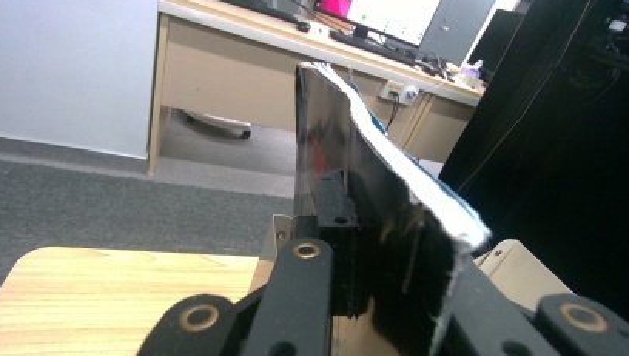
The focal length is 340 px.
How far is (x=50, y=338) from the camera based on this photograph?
304 millimetres

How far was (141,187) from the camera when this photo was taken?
1427 millimetres

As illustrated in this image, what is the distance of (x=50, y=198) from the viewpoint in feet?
4.068

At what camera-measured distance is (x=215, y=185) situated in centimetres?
159.9

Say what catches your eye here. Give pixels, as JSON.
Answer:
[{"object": "magazine", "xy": [367, 225]}]

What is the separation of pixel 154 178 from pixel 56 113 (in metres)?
0.434

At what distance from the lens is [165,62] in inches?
50.45

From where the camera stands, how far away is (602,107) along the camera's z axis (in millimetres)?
1255

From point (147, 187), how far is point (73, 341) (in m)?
1.240

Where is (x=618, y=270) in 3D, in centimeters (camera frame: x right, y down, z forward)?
(102.8, 31.3, 111.3)

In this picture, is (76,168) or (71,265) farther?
(76,168)

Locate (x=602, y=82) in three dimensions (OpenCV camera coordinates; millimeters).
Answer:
(1089, -362, 1250)

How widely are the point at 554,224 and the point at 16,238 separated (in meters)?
1.954

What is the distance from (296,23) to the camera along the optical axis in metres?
1.510

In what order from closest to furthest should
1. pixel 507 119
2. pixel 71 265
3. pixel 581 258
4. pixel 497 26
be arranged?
pixel 71 265 < pixel 581 258 < pixel 507 119 < pixel 497 26

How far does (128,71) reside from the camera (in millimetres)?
1256

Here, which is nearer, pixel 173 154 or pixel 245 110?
pixel 245 110

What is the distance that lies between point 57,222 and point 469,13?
3.109 metres
